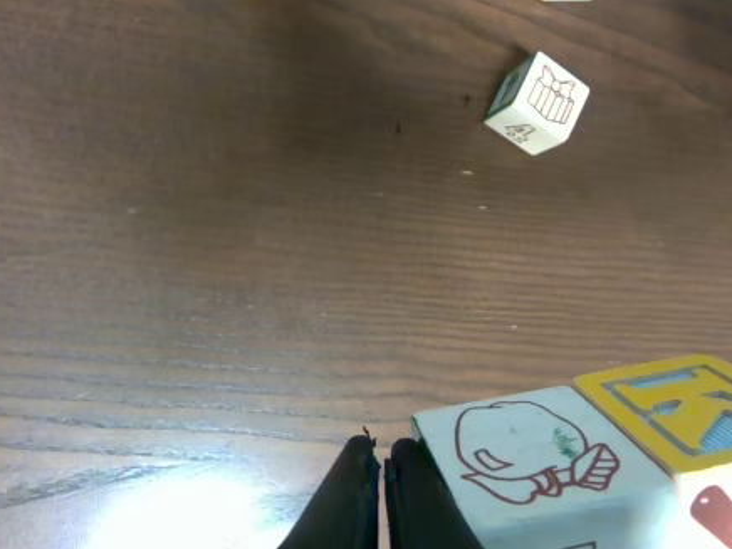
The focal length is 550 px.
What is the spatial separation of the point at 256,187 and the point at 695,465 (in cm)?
18.7

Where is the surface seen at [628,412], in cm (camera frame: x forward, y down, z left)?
(9.2, 2.4, -4.5)

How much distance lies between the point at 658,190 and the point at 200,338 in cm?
24.1

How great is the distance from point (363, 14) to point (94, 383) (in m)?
0.190

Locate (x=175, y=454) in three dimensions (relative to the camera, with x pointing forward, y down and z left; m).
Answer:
(0.215, 0.070, 0.074)

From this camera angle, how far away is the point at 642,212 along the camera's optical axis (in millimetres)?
279

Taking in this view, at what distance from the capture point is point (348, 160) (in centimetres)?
23.8

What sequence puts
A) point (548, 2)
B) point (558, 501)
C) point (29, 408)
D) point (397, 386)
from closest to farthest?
point (558, 501), point (29, 408), point (397, 386), point (548, 2)

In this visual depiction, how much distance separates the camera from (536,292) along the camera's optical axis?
261mm

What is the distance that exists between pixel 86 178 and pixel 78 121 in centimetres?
2.2

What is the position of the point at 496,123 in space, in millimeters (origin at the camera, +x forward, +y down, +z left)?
(249, -70, -60)

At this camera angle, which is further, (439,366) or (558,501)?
(439,366)

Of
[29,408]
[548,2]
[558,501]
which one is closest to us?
[558,501]

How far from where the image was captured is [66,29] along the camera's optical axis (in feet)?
0.688

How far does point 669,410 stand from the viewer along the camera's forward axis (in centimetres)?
9.2

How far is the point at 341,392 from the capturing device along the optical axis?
0.234 meters

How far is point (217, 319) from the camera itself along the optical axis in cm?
22.1

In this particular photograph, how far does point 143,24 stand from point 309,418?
0.172m

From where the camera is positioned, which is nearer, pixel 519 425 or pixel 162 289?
pixel 519 425

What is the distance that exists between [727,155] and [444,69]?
0.175 m

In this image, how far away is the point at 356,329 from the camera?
23.6 cm

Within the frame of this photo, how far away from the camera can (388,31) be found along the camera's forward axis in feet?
0.803
